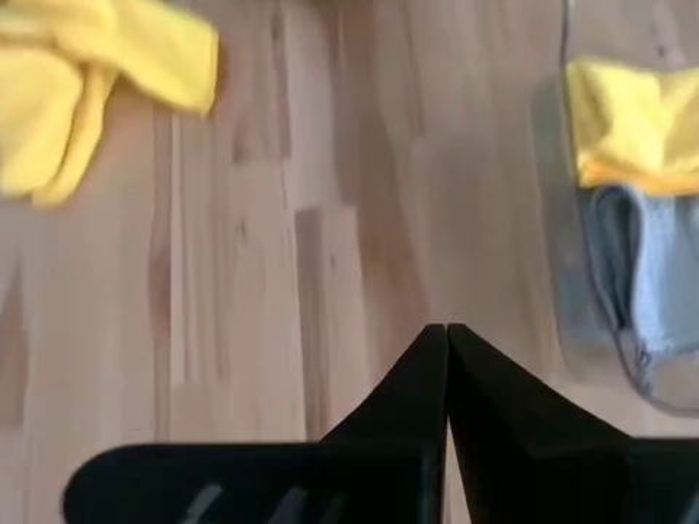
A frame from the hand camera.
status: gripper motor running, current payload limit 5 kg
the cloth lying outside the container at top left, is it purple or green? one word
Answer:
Yellow
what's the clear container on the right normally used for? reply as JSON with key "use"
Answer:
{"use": "holding or storing items"}
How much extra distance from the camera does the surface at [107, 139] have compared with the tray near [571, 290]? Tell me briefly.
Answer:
Close to 60 millimetres.
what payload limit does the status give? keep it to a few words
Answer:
5 kg
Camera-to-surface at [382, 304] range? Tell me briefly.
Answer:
Roughly 320 millimetres.
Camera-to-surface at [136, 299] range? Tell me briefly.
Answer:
Around 339 millimetres.
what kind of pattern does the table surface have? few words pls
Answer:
wood grain in strips
